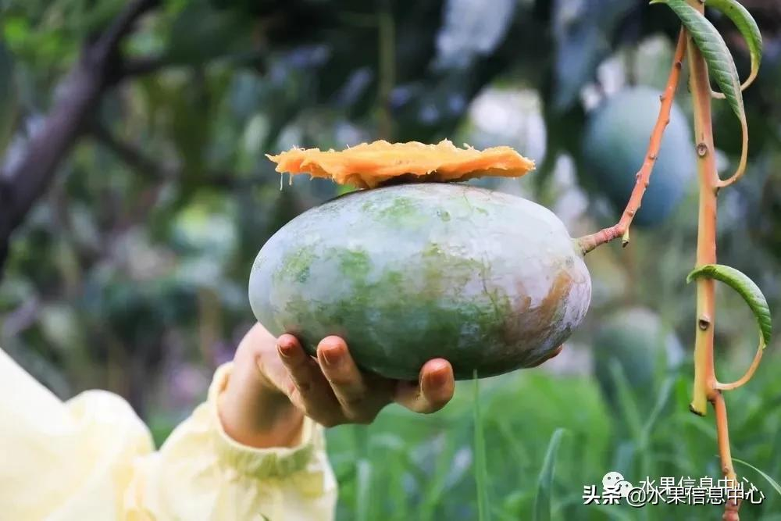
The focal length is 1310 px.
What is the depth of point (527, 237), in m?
0.63
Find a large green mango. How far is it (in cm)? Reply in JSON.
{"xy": [425, 279], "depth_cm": 62.1}
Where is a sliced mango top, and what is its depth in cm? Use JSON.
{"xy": [402, 162], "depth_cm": 66.5}
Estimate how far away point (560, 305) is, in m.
0.64
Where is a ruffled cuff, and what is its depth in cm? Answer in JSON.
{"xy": [257, 455], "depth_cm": 81.4}
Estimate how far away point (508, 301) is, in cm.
62.3
